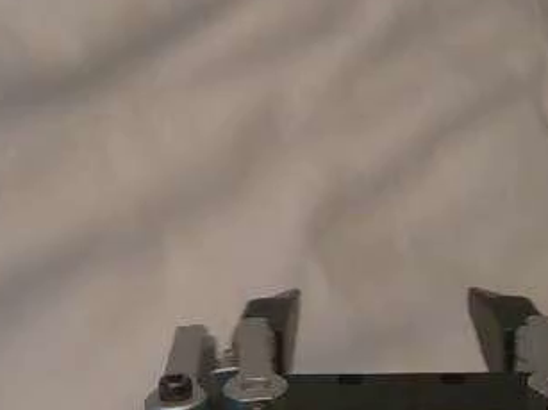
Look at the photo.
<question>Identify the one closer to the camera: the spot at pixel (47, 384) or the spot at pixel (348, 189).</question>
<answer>the spot at pixel (47, 384)</answer>
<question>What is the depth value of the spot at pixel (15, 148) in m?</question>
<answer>0.341 m</answer>
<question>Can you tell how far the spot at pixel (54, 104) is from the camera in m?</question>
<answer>0.376 m</answer>
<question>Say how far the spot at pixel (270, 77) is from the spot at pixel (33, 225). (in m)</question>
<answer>0.230 m</answer>
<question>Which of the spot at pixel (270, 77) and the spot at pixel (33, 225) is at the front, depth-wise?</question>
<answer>the spot at pixel (33, 225)</answer>
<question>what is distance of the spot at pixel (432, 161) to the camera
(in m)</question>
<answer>0.494 m</answer>
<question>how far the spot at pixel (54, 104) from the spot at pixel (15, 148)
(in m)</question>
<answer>0.044 m</answer>
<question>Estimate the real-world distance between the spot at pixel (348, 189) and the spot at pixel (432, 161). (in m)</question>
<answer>0.095 m</answer>
